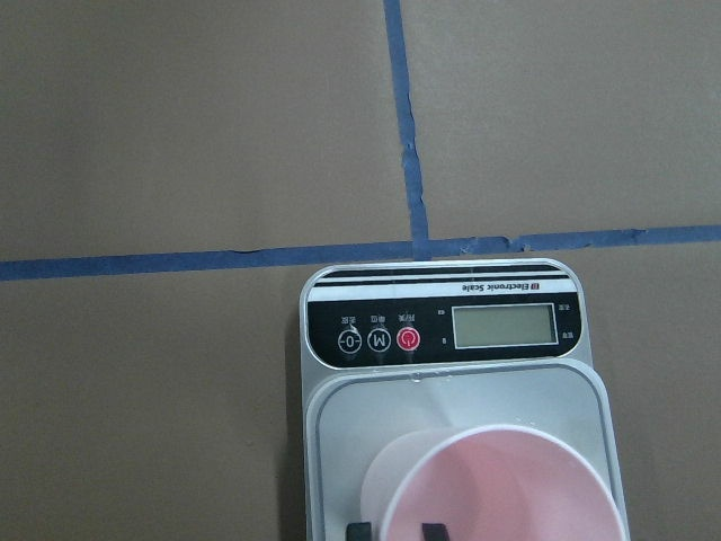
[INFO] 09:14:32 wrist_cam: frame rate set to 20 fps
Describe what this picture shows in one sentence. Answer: A pink cup is on or just above an electronic scale, which sits on a brown surface marked with blue tape, with two dark gripper tips at the bottom edge.
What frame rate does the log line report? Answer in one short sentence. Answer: The frame rate is 20 fps.
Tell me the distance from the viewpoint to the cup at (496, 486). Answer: It's 22.6 cm away.
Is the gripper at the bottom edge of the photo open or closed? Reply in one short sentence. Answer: The gripper is open, with its two dark tips apart.
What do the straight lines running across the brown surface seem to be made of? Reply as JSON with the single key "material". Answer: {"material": "tape"}
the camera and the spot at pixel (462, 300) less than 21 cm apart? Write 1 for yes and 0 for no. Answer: 0
